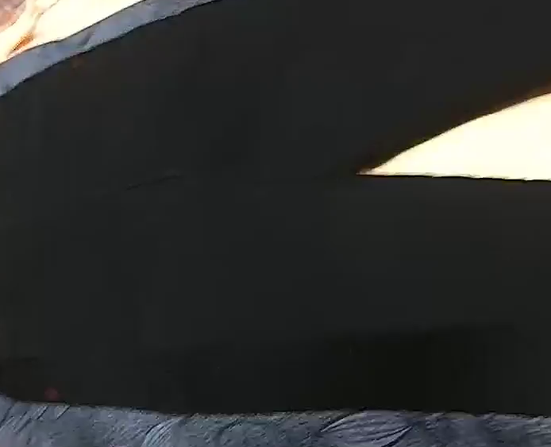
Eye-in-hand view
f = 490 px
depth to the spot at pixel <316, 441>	234 mm
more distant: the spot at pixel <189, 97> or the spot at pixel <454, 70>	The spot at pixel <189, 97>
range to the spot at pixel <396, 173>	268 mm
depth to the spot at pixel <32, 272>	333 mm
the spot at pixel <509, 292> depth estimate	217 mm
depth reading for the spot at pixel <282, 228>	273 mm
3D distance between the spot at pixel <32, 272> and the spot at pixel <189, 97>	168 mm
